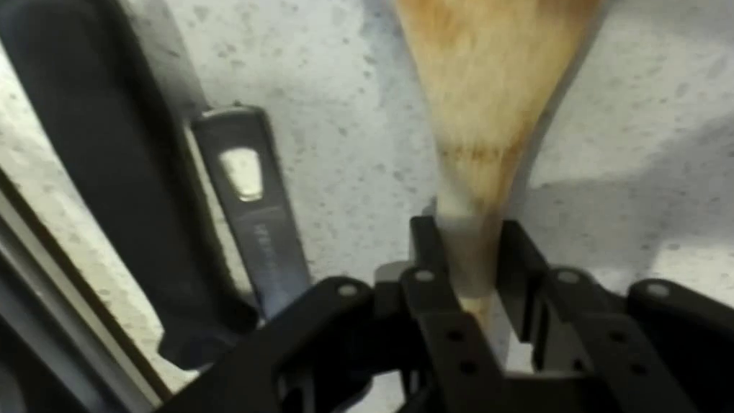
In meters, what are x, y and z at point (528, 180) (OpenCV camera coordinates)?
(0.052, -0.008, 0.169)

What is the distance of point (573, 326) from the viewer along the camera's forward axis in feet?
0.34

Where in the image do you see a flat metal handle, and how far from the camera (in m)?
(259, 226), 0.170 m

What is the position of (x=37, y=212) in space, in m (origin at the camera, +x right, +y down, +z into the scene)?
(-0.103, 0.002, 0.165)

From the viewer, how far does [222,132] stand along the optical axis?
153 mm

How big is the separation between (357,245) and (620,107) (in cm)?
9.2

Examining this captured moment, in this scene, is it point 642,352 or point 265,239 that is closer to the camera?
point 642,352

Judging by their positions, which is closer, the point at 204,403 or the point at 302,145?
the point at 204,403

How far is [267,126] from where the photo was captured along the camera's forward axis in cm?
15.4

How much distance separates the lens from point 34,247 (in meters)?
0.16

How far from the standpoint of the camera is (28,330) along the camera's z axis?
0.16 m

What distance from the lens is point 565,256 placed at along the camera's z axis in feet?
0.61

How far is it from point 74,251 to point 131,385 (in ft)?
0.18

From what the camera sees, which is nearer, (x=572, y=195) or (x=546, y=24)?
(x=546, y=24)

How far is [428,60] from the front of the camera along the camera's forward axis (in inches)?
5.18

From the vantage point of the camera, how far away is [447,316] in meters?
0.10

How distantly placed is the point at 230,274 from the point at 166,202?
4.0 cm

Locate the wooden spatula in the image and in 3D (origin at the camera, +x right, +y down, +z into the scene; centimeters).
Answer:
(493, 76), at (3.1, -3.2, 12.9)

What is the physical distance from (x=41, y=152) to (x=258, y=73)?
0.07 metres
